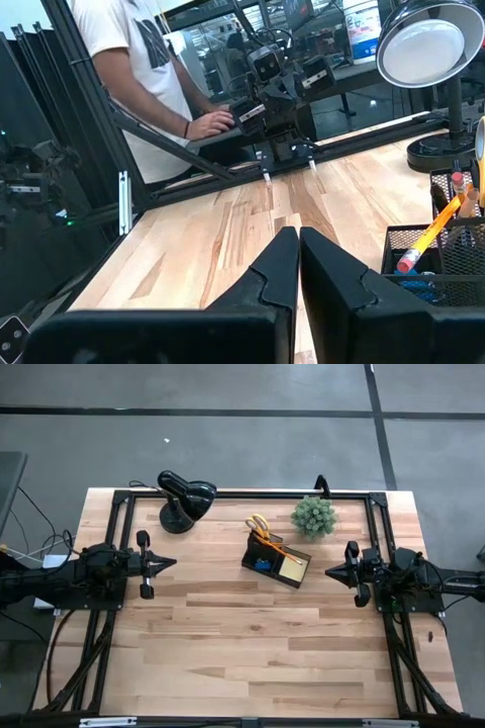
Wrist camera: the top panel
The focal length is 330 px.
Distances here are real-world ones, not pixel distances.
distance between the point at x=350, y=181 and the point at x=247, y=165 = 29.9 centimetres
distance between the point at x=272, y=130 and the point at x=274, y=294 = 68.5 centimetres
distance between the point at x=377, y=345 and the point at x=57, y=247 = 278.9 centimetres
the point at x=128, y=128 distance from viewpoint = 73.2 centimetres
the point at x=350, y=181 distance to camera = 58.3 centimetres
camera range to the point at x=274, y=294 = 6.2 centimetres
the point at x=57, y=247 range from camera = 245.7 centimetres
the point at x=377, y=345 range from camera = 4.7 centimetres
